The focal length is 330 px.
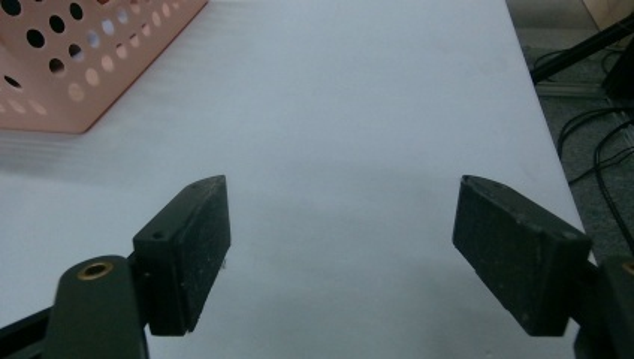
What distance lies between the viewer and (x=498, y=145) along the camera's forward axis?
0.15 metres

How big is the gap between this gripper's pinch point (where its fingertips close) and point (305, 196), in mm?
36

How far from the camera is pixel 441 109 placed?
17.1 centimetres

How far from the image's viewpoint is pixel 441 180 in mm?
142

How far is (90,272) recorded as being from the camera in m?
0.06

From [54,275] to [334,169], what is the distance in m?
0.13

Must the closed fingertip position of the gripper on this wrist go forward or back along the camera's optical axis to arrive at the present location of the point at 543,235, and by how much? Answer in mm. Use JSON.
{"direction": "back", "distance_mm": 47}

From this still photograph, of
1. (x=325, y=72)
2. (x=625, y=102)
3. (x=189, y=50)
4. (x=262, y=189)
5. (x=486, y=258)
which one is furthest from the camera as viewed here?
(x=625, y=102)

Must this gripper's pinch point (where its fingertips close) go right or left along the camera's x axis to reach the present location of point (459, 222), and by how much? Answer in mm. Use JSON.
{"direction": "right", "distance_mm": 33}

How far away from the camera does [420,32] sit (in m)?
0.22

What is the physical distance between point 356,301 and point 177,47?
23.8cm

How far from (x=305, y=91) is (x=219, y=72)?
6.9 cm

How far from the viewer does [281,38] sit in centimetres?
24.3

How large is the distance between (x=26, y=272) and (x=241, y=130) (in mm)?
114

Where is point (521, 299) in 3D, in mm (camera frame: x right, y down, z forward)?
(45, 27, 71)

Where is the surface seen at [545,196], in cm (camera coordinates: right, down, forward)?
(9.3, 0.7, 13.1)

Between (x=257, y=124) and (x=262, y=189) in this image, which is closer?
(x=262, y=189)

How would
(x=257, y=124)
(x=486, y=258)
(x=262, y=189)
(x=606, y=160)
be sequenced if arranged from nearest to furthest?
(x=486, y=258) → (x=262, y=189) → (x=257, y=124) → (x=606, y=160)

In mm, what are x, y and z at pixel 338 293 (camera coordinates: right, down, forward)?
(8, 41, 116)

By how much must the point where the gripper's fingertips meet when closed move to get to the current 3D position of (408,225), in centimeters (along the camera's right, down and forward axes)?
(2.8, 1.2, 1.8)

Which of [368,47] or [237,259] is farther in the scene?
[368,47]

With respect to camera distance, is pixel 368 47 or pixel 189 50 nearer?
pixel 368 47

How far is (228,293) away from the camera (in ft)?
0.40

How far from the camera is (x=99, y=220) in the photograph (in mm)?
152

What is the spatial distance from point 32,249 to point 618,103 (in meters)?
1.54

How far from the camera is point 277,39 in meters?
0.24

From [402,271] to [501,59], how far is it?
0.15 metres
